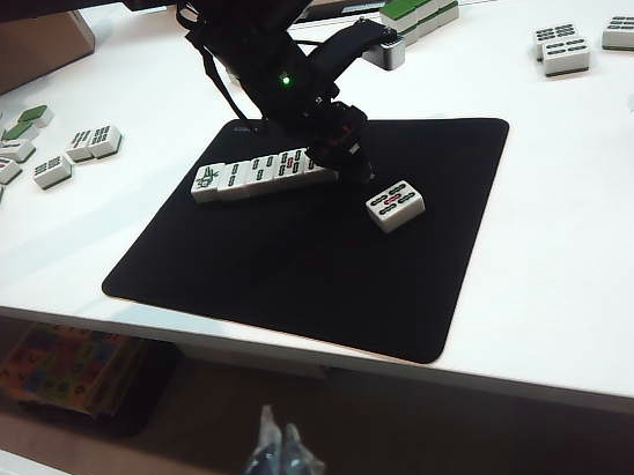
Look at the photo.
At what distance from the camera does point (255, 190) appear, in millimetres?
571

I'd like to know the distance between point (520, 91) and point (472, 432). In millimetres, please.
802

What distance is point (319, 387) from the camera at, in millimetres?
1293

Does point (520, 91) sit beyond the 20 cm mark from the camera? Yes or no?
Yes

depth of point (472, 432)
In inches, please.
43.8

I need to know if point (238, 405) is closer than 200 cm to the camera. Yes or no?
Yes

